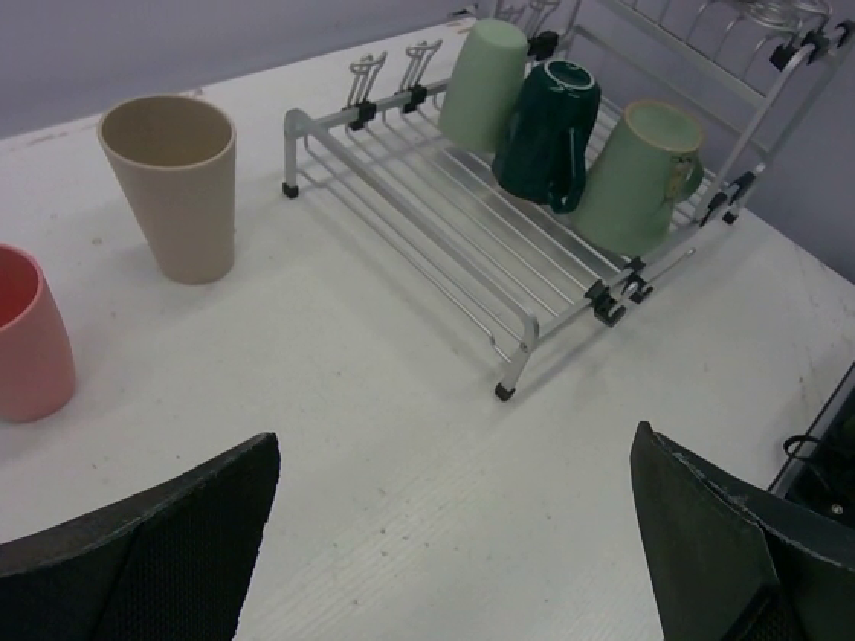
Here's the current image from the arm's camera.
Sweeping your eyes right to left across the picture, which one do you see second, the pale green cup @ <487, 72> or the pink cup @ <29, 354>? the pink cup
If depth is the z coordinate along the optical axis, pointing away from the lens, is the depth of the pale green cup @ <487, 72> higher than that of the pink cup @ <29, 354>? yes
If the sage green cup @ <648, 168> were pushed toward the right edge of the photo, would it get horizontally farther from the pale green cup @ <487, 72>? yes
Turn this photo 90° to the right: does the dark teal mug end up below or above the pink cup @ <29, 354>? below
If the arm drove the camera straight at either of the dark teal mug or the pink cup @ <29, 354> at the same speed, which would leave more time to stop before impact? the dark teal mug
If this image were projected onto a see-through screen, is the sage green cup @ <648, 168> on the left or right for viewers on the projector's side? right
